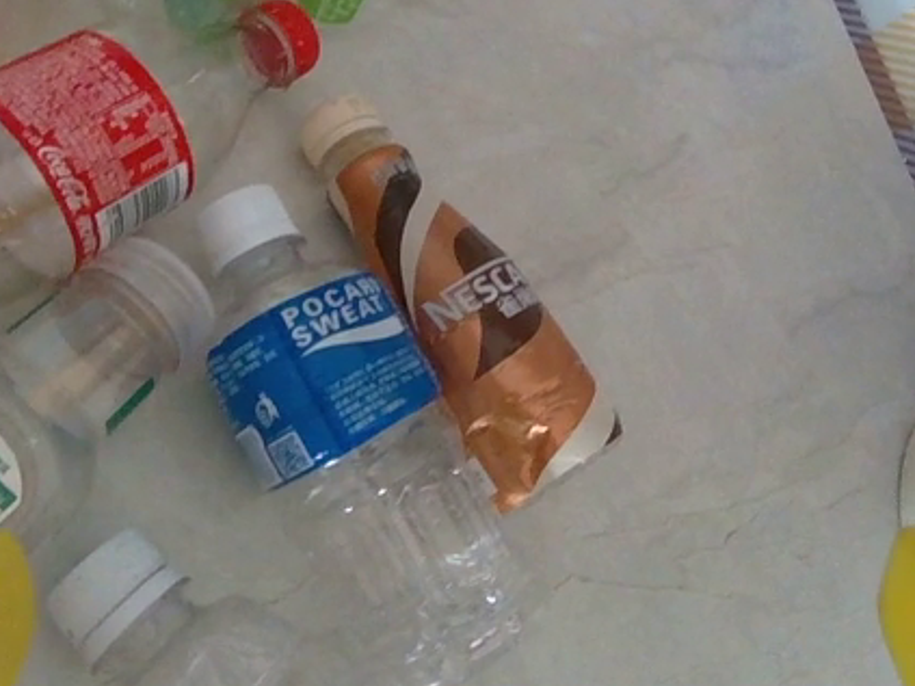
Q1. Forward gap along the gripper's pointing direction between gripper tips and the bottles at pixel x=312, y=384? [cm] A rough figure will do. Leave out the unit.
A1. 13

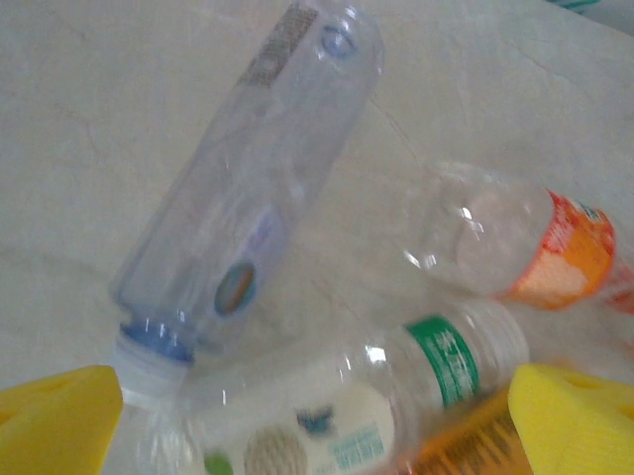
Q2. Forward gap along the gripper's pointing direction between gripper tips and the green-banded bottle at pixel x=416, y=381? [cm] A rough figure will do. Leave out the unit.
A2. 5

